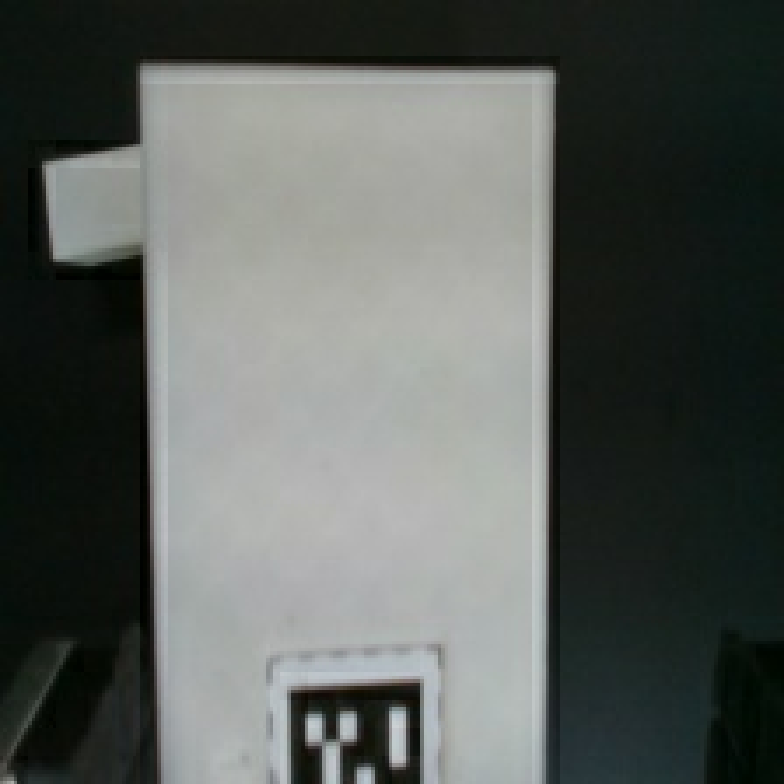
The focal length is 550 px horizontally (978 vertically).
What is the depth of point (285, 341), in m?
0.077
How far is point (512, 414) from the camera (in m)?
0.079
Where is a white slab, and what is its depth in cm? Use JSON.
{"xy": [348, 267], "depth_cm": 7.6}
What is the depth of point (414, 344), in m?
0.078
